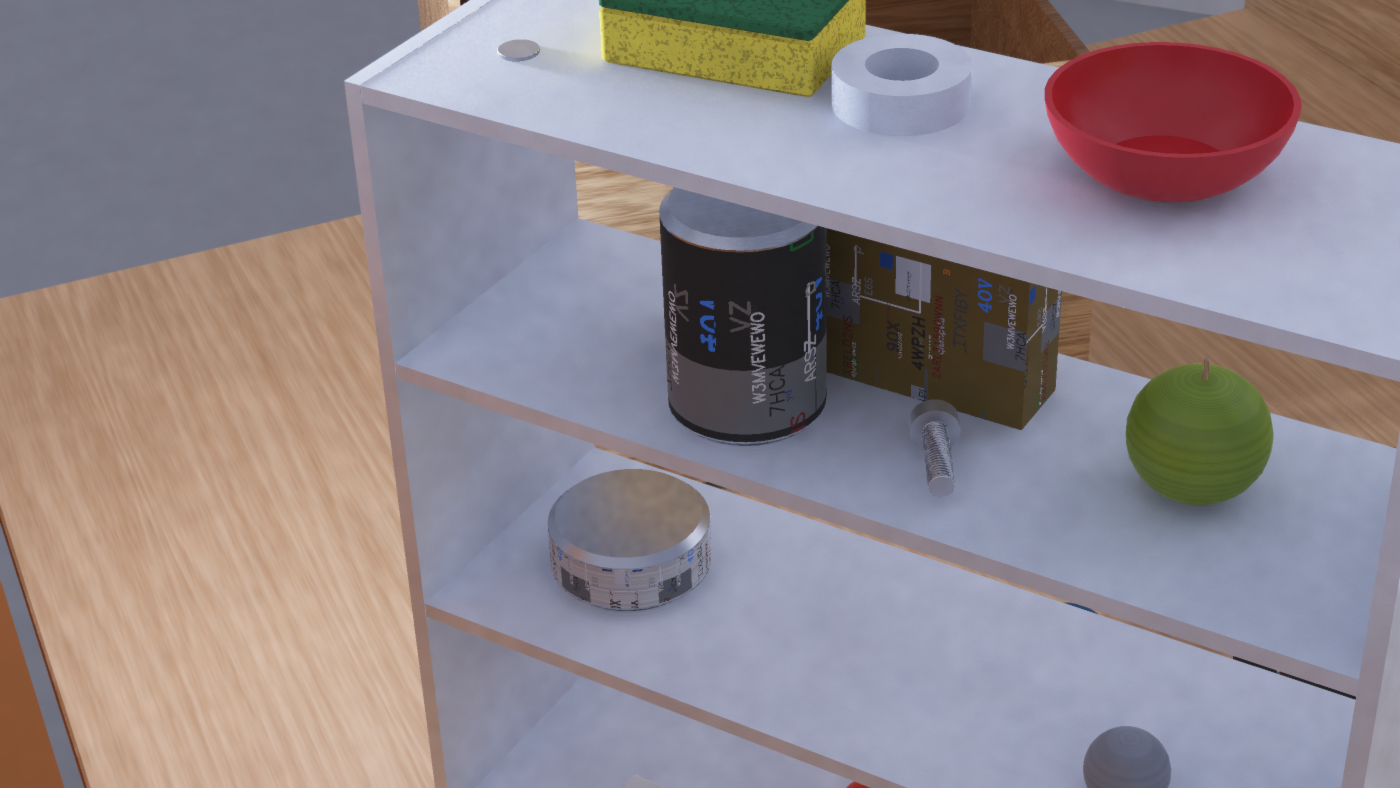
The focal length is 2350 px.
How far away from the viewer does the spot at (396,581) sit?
1.50 metres.
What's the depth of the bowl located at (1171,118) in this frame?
0.99 metres.
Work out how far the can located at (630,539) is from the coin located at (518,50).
0.27 metres.
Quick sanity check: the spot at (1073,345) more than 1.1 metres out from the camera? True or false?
True.
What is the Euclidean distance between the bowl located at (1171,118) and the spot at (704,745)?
0.52 metres.
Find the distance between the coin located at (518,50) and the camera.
1.08 metres.
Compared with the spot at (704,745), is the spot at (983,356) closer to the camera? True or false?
True.
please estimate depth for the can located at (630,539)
1.21 metres.
